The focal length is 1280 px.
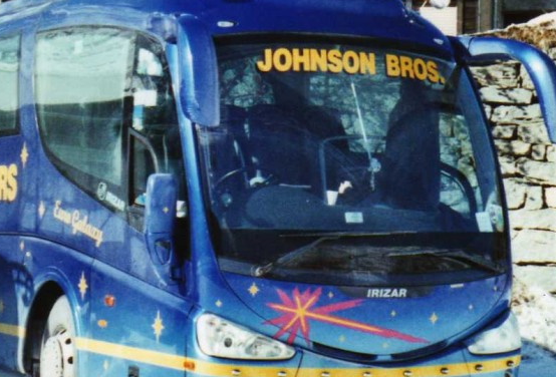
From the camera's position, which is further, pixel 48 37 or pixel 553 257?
pixel 553 257

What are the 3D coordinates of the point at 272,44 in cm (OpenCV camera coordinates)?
(-3, -83, 730)

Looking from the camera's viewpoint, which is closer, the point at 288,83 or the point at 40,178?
the point at 288,83

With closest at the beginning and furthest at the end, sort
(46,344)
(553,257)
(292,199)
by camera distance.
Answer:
(292,199) < (46,344) < (553,257)

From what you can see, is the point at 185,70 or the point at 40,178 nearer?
the point at 185,70

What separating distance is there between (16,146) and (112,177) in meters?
1.64

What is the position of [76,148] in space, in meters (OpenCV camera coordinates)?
(-1.29, -0.25, 8.15)

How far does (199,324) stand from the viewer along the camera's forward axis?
6.78 m

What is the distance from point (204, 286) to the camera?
22.4 ft

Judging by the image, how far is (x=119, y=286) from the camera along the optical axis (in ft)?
24.6

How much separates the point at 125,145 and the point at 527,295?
24.3 feet

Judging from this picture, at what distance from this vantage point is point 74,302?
7.97m

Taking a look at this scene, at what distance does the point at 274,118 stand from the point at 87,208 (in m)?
1.51

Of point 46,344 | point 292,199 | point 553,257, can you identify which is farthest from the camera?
point 553,257

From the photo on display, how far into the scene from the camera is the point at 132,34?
25.3 ft

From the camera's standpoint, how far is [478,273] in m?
7.42

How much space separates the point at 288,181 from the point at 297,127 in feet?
1.08

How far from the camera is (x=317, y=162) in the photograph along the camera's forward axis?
709cm

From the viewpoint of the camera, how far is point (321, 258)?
6.91 m

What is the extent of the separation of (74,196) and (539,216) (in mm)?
7329

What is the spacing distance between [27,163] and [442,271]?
3.16 metres

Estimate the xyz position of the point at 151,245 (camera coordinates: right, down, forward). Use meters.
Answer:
(-0.71, 0.32, 7.13)

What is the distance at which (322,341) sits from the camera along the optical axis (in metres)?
6.86
